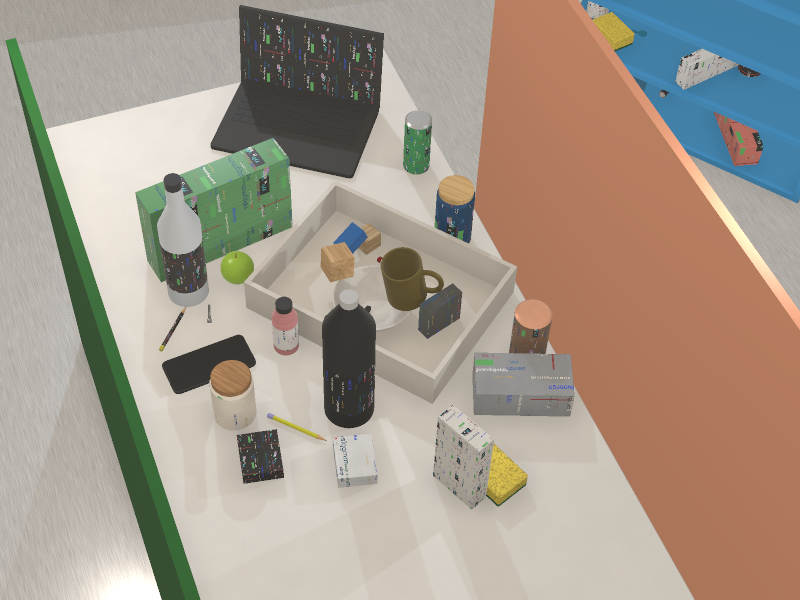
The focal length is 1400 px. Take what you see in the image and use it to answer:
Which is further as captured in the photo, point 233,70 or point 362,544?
point 233,70

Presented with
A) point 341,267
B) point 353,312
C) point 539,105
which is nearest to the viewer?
point 353,312

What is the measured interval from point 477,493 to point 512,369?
24.7 centimetres

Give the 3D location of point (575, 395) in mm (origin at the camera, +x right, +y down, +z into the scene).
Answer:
(312, 170, 2489)

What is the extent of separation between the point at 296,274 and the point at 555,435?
1.910ft

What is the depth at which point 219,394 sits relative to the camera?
2348 mm

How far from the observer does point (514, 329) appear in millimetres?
2469

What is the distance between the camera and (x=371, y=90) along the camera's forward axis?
9.459 ft

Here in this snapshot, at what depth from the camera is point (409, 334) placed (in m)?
2.560

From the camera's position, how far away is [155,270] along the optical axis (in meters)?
2.624

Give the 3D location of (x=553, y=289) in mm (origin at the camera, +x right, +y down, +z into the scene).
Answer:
(354, -24, 3230)

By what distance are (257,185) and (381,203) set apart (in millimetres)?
244

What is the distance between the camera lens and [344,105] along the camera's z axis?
2.914 m

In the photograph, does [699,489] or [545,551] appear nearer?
[545,551]

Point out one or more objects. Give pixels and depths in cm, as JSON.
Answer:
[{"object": "box", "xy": [462, 456], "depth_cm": 225.1}, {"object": "cube", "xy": [371, 239], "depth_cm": 265.2}]

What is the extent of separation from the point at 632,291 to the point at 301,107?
77.8 cm

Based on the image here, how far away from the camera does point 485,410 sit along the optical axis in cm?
244.5

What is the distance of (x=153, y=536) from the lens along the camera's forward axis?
245.2cm
